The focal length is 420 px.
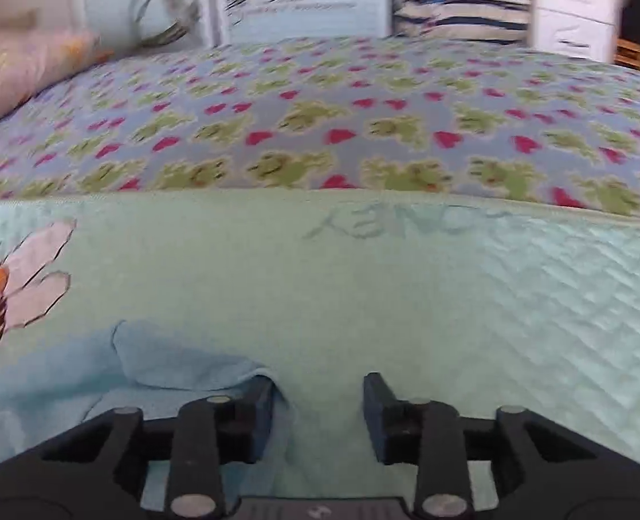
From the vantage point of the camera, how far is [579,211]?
0.880 ft

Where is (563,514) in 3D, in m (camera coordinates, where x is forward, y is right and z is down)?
(0.046, 0.036, 0.037)

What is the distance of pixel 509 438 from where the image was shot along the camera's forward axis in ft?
0.237

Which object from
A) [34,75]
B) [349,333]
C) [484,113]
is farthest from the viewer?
[34,75]

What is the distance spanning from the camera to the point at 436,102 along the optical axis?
0.471 m

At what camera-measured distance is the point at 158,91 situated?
2.009 ft

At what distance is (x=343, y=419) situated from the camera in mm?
158

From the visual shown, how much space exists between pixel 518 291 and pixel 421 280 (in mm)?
53

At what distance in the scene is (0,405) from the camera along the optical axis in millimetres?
143

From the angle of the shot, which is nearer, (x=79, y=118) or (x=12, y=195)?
(x=12, y=195)

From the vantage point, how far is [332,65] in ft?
2.110

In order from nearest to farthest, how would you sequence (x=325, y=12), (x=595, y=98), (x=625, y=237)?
(x=625, y=237) → (x=595, y=98) → (x=325, y=12)

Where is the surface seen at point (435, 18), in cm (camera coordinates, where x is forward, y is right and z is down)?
(158.2, 49.7, -105.2)

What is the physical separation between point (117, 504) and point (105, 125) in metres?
0.576

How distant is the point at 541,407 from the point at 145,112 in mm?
571

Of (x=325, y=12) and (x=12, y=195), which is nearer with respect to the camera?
(x=12, y=195)

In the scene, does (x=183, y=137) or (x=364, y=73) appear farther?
(x=364, y=73)

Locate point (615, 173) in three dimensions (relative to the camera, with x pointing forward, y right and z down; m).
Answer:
(0.327, 0.280, -0.085)

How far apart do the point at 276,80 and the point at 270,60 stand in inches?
6.09

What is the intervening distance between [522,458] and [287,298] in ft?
0.527

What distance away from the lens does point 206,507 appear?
2.14 inches

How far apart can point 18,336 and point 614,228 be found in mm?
393

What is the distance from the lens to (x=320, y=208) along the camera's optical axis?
11.03 inches
